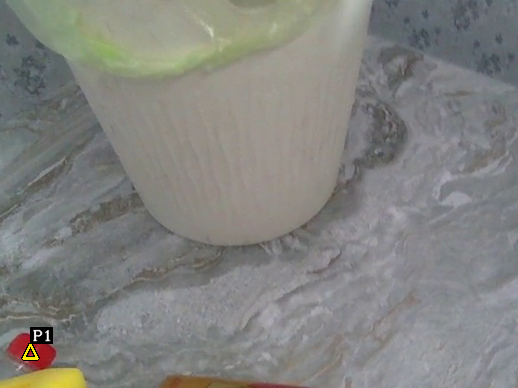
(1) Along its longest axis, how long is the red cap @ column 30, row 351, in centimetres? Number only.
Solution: 3.4
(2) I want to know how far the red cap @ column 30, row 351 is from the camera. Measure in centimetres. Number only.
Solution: 33.1
